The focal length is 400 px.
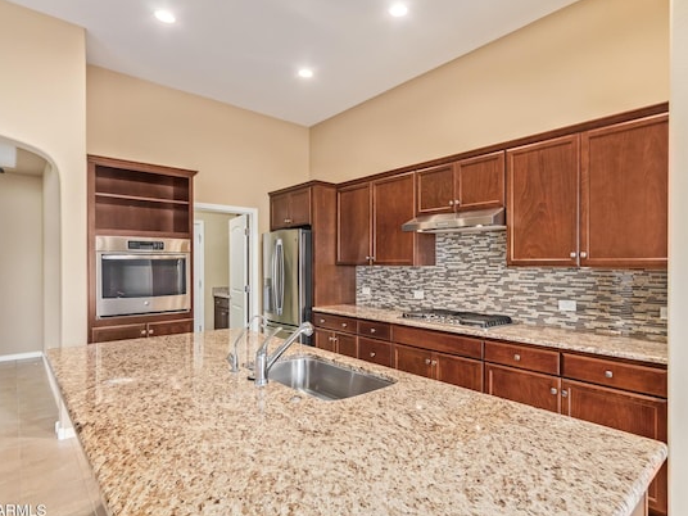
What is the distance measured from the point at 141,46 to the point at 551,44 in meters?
3.44

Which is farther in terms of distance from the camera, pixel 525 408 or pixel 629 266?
pixel 629 266

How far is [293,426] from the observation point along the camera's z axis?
1218mm

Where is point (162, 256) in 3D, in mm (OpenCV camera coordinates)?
(-1747, -18, 3994)

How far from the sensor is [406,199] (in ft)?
12.3

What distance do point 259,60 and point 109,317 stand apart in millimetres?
2706

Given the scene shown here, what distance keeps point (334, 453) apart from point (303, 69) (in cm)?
383

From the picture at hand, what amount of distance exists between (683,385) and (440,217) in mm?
1960

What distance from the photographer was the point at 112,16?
323 cm

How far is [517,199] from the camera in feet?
9.46

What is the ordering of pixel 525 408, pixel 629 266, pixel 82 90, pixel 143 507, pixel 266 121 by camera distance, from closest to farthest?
pixel 143 507 < pixel 525 408 < pixel 629 266 < pixel 82 90 < pixel 266 121

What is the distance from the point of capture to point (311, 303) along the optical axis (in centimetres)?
443

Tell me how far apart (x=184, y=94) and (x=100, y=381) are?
3.73 meters

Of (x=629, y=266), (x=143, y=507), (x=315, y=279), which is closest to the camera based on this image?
(x=143, y=507)

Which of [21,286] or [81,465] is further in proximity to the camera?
[21,286]

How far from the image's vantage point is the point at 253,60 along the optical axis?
3.86m

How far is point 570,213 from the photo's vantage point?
8.45 ft

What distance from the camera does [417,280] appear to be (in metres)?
4.04

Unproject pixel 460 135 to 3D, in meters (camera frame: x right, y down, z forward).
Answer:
(1.10, -1.15, 3.73)

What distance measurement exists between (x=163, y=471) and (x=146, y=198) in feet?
11.9

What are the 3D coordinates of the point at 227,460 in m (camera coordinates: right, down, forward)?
(-0.29, 0.50, 1.01)

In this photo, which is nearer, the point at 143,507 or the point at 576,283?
the point at 143,507

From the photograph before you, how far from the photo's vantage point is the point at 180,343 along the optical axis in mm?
2495
